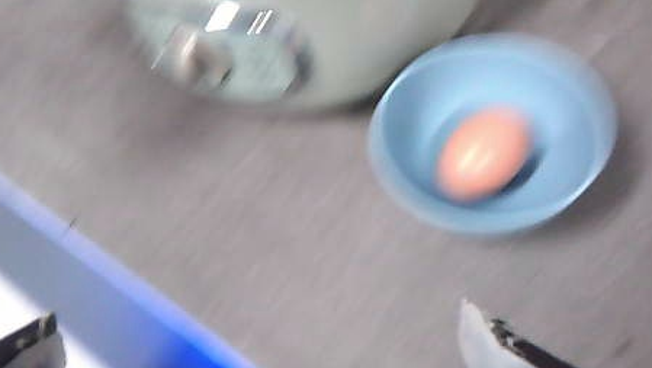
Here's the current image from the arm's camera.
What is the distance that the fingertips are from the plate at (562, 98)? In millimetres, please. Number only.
300
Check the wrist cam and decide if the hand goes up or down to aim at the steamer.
up
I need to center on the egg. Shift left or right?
right
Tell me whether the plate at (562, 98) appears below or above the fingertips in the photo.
above
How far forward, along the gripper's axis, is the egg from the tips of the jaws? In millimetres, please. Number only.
234
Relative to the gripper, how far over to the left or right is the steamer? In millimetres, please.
58 right
